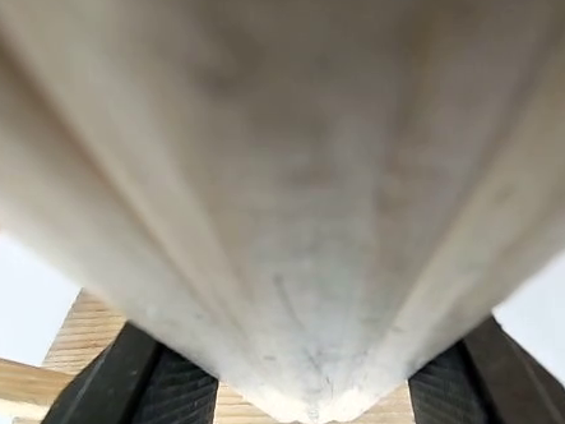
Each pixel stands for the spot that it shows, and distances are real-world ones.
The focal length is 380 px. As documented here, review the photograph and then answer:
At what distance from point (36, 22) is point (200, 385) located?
63 mm

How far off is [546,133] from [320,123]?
23mm

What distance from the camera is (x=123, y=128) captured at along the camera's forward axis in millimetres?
41

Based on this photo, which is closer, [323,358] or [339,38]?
[339,38]

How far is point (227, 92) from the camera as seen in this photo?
3.7 centimetres

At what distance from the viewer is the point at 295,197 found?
0.044m

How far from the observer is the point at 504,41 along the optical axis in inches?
1.37

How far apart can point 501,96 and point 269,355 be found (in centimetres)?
5.2

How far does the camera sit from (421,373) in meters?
0.073

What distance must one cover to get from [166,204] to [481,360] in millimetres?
52

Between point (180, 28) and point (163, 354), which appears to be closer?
point (180, 28)

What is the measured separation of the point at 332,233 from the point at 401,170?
1.1 centimetres

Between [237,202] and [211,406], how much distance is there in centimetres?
5.6

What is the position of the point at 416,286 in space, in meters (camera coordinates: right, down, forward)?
(0.019, 0.011, 0.054)

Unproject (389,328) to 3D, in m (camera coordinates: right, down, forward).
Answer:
(0.017, 0.019, 0.061)

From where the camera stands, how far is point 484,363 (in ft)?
0.188

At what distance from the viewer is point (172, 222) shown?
0.158 ft

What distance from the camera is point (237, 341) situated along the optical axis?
0.209 ft

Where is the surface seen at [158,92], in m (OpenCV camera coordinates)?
(-0.011, -0.011, 0.038)

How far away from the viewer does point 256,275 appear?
0.053m

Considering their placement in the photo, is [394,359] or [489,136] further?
[394,359]
